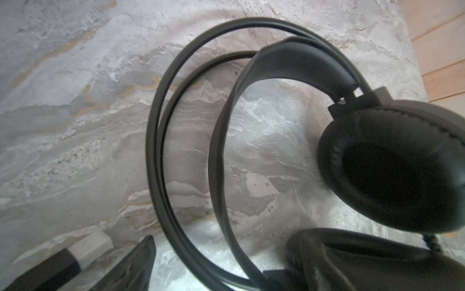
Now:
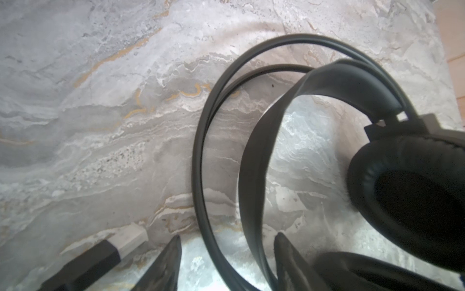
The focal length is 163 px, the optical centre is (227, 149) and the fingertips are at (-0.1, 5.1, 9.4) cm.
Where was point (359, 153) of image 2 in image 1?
[325, 132]
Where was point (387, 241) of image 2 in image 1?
[360, 215]
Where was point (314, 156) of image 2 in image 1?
[284, 140]
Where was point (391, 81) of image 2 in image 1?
[343, 58]
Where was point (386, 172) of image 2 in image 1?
[350, 147]
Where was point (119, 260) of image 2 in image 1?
[79, 270]
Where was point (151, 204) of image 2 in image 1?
[113, 203]
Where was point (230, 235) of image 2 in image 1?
[201, 225]
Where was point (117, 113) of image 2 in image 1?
[65, 112]
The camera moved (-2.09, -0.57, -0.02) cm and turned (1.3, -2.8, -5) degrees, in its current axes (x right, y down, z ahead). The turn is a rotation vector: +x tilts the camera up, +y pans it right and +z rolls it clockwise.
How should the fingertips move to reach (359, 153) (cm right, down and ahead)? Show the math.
Match in image 1: (325, 132)
Lens distortion: small
Corrected for the turn = (325, 132) rotated by (-1.3, 2.8, 5) degrees = (337, 144)
Disparity in x = 337 - 359 = -22 px
Pixels from centre = 337 - 227 = 110 px
Depth = (focal length · move right - pixels from centre · move ahead) / disparity = (163 · (-2.09) - 110 · (-0.02)) / (-22) = (-340.67 - (-2.2)) / (-22) = -338.47 / (-22) = 15.4 cm
Right of the camera = (x - centre x) · depth / focal length = (359 - 227) · 15.4 / 163 = 12.5 cm
Down from the camera = (y - centre y) · depth / focal length = (153 - 149) · 15.4 / 163 = 0.4 cm
Offset = (right, down, depth) - fingertips = (12.5, 0.4, 15.4) - (-0.1, 5.1, 9.4) = (12.6, -4.7, 6.0) cm
Between the fingers? no
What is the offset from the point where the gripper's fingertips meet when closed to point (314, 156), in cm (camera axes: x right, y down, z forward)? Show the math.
Match in image 1: (284, 140)
Lens distortion: small
Corrected for the turn = (284, 140) rotated by (-1.3, 2.8, 5) degrees = (293, 149)
Disparity in x = 293 - 314 = -21 px
Pixels from centre = 293 - 227 = 66 px
Depth = (focal length · move right - pixels from centre · move ahead) / disparity = (163 · (-2.09) - 66 · (-0.02)) / (-21) = (-340.67 - (-1.32)) / (-21) = -339.35 / (-21) = 16.2 cm
Right of the camera = (x - centre x) · depth / focal length = (314 - 227) · 16.2 / 163 = 8.6 cm
Down from the camera = (y - centre y) · depth / focal length = (156 - 149) · 16.2 / 163 = 0.7 cm
Offset = (right, down, depth) - fingertips = (8.6, 0.7, 16.2) - (-0.1, 5.1, 9.4) = (8.7, -4.4, 6.8) cm
Between the fingers? no
